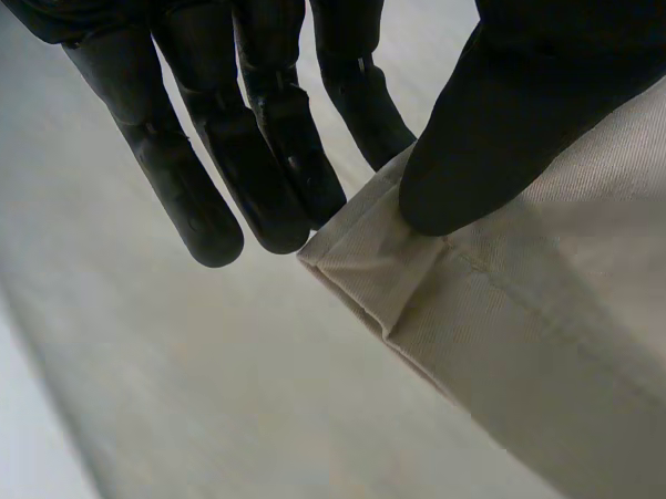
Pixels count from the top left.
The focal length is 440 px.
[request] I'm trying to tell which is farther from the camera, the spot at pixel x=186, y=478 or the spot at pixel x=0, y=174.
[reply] the spot at pixel x=0, y=174
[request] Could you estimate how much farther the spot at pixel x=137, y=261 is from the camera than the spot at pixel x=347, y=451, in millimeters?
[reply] ~110 mm
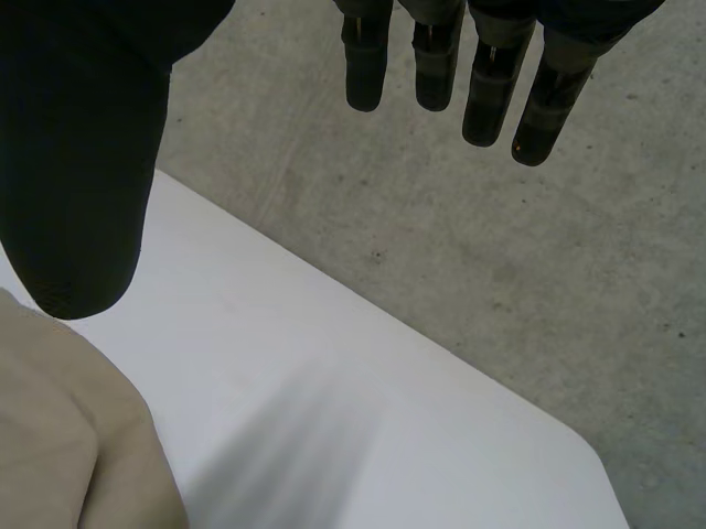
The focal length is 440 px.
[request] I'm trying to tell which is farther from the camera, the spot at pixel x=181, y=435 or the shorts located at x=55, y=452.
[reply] the spot at pixel x=181, y=435
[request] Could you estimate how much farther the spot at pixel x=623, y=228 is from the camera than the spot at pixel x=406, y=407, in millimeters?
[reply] ~106 mm
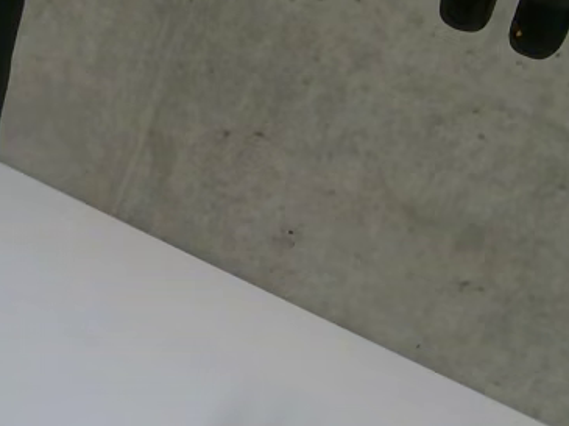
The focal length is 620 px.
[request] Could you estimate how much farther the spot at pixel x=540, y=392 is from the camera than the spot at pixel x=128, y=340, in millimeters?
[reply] ~175 mm
